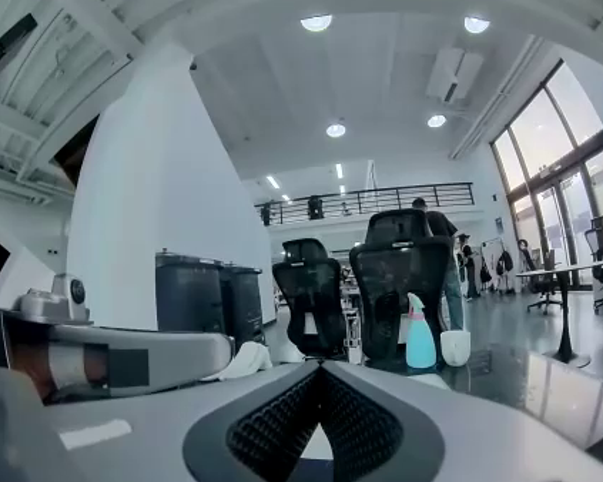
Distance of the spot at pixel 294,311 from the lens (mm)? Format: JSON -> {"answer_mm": 1547}
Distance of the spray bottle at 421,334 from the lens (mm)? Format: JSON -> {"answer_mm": 484}
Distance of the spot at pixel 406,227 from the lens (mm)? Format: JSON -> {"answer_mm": 935}
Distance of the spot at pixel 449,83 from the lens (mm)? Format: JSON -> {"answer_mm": 3425}
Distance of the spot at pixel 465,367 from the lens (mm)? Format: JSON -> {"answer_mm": 414}
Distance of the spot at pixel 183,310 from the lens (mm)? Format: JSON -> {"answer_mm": 1222}
